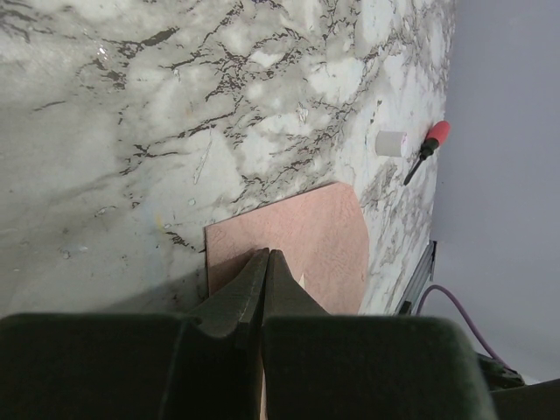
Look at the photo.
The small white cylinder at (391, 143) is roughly 2.4 cm across.
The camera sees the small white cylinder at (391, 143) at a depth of 26.9 cm.
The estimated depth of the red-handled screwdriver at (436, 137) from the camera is 45.1 cm.
